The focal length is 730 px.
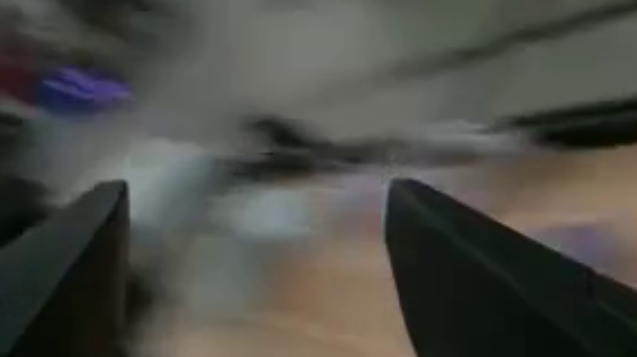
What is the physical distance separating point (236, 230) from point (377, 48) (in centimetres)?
270.2

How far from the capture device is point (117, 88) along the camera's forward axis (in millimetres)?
5763

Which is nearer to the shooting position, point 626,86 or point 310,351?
point 310,351

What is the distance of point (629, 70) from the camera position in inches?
78.09

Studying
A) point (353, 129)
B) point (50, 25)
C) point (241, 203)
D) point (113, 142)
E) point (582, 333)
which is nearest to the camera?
point (582, 333)

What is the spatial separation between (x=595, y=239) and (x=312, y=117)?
2904mm

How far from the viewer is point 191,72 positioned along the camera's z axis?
540.8cm

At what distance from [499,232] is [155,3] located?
5.750 m

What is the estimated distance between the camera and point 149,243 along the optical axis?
1.980 ft

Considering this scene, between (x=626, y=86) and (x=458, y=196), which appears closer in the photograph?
(x=458, y=196)

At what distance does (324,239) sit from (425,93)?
6.895 feet

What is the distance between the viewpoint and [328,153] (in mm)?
722

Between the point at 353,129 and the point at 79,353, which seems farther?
the point at 353,129

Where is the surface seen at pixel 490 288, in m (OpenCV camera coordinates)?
(0.017, 0.011, 0.082)

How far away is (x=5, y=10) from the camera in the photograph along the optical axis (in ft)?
16.382

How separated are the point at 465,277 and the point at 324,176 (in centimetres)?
62.3

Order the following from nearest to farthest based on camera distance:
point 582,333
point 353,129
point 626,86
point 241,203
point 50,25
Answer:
point 582,333 → point 241,203 → point 626,86 → point 353,129 → point 50,25

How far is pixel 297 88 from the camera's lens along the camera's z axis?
3701 mm

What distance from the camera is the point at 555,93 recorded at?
2143mm

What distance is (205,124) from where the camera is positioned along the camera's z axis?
14.629 ft

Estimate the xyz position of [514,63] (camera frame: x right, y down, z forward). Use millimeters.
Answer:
(606, -367, 2390)

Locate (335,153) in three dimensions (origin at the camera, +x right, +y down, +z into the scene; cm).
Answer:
(1.4, -2.5, 71.0)

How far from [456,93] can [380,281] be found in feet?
6.726
